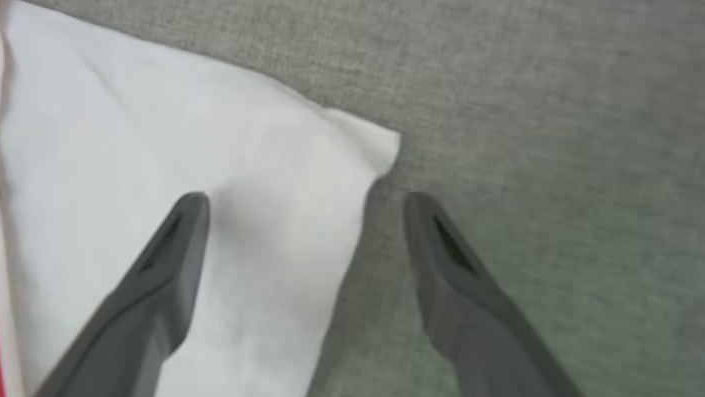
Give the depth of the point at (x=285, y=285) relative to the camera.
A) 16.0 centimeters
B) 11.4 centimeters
B)
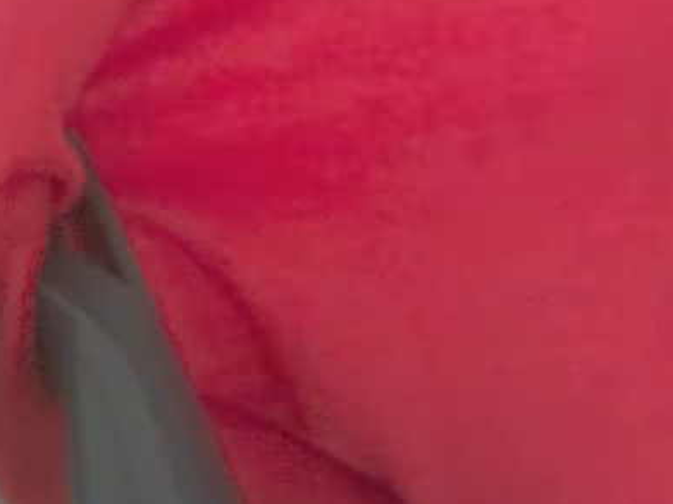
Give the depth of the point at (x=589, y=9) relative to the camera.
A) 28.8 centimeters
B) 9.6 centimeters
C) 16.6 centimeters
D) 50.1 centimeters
C)
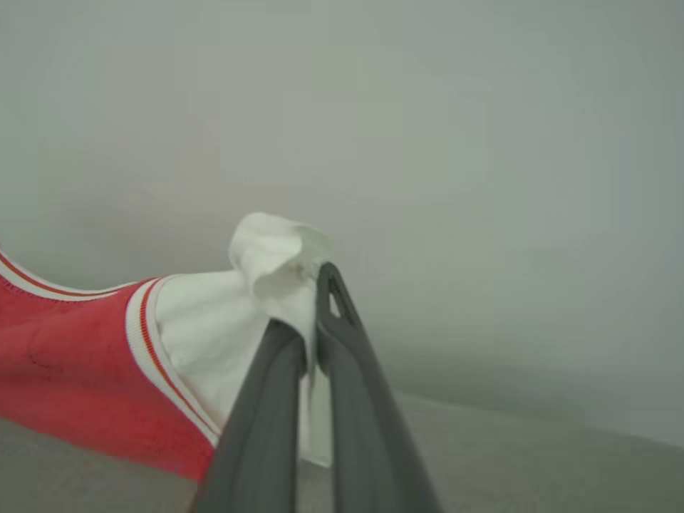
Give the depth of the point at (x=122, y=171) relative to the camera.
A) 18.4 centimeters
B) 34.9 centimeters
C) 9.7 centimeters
B)
